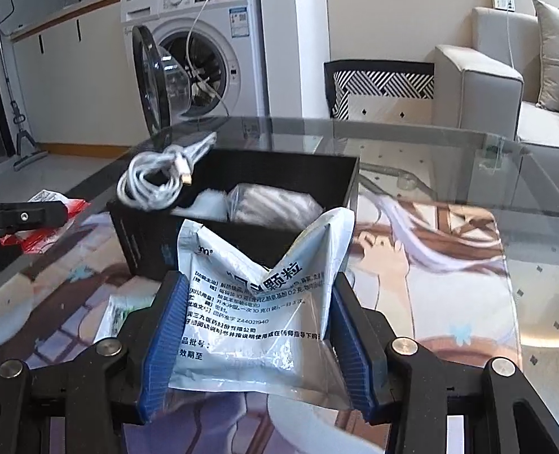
> The spot at pixel x=449, y=151 — depth, in inches? No need to be exact. Tell me briefly.
About 20 inches from the camera.
> The spot at pixel x=120, y=351 — depth, in inches? No need to be exact. Tell me briefly.
About 3 inches from the camera.
> The spot at pixel x=67, y=51 — depth, in inches? No need to be exact. Tell me briefly.
About 56 inches from the camera.
